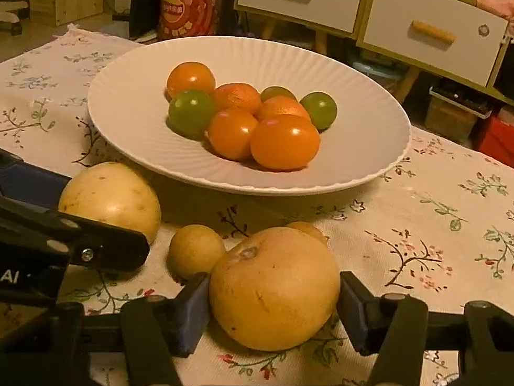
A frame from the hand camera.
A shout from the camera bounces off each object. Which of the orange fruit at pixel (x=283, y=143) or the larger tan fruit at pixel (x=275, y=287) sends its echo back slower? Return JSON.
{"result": "the orange fruit"}
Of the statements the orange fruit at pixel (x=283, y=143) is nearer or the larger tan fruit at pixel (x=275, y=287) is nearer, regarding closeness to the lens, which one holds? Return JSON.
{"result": "the larger tan fruit is nearer"}
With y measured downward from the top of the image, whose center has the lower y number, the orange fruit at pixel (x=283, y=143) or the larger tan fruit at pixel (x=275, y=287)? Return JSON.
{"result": "the orange fruit"}
